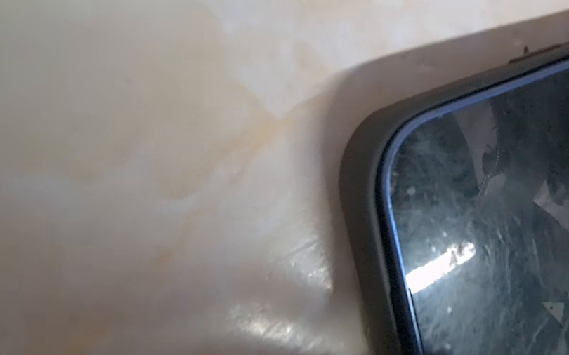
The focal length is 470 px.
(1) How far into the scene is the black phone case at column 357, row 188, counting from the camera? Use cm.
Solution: 9 cm
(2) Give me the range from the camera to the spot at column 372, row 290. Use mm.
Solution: 92 mm
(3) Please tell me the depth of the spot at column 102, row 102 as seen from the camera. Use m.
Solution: 0.08 m
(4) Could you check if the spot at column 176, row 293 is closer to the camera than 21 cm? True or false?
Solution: true
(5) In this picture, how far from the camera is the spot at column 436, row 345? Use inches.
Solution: 4 in
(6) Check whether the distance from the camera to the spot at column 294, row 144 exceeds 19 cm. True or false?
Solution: false
